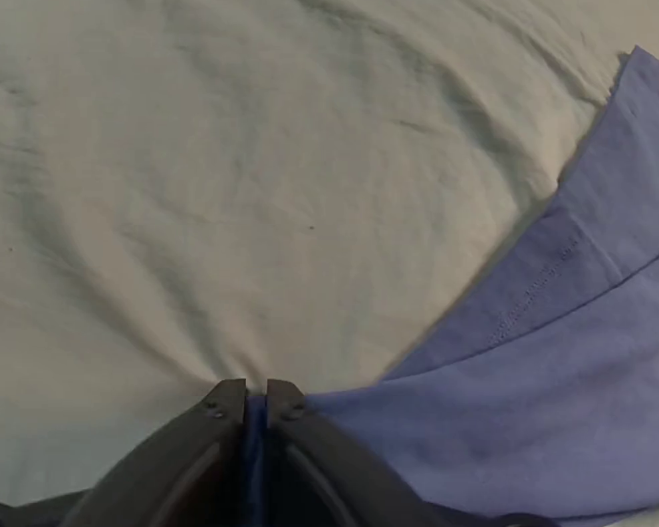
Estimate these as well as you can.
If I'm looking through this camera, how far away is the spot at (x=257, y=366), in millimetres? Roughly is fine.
111 millimeters.
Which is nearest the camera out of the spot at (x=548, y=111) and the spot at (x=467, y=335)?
The spot at (x=467, y=335).
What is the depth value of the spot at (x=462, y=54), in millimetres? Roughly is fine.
178 millimeters.
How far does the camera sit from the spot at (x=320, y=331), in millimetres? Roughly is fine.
118 millimeters.
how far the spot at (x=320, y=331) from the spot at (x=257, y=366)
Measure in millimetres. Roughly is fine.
22 millimeters.
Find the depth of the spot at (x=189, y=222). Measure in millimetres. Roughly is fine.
121 millimeters.
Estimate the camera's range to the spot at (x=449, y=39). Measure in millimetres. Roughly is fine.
181 millimeters.
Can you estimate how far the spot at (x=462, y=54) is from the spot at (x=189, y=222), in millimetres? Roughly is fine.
166 millimeters.
